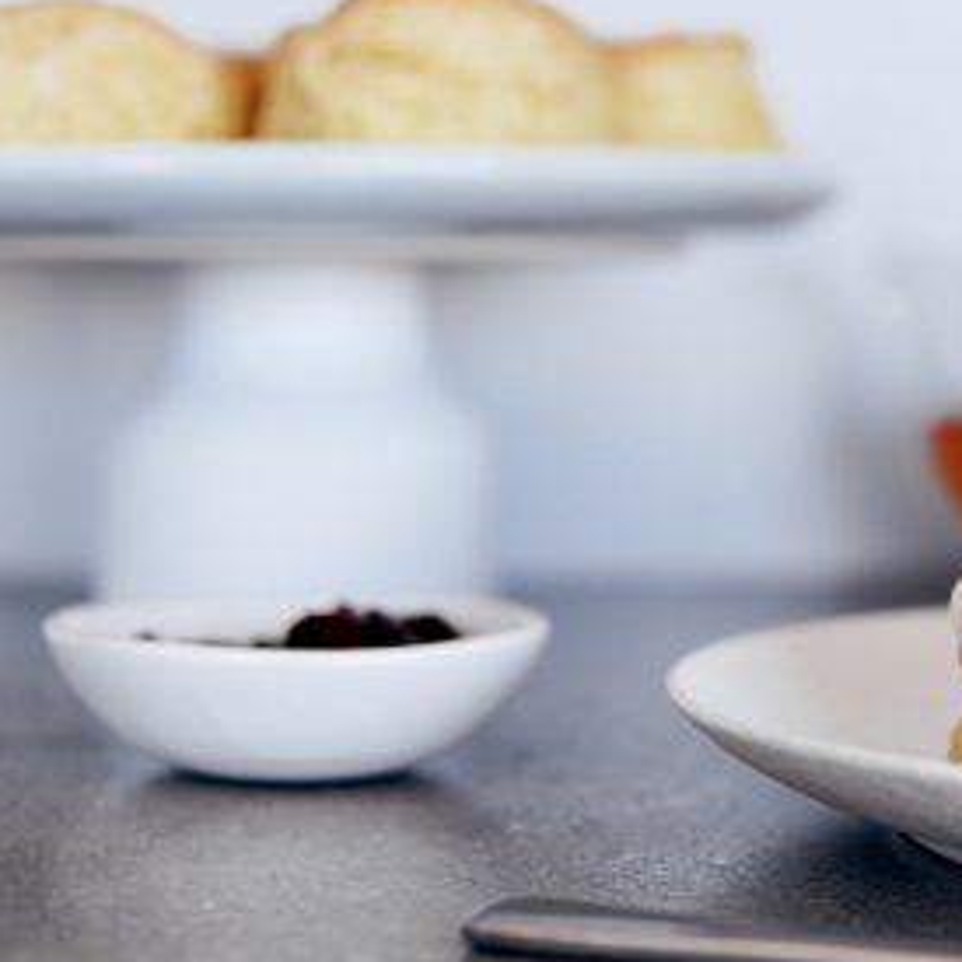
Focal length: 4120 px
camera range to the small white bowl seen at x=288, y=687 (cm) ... 74
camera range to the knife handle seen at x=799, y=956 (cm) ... 62
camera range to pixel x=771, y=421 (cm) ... 109
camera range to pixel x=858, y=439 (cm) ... 110
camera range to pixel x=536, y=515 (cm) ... 108
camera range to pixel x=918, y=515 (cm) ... 110
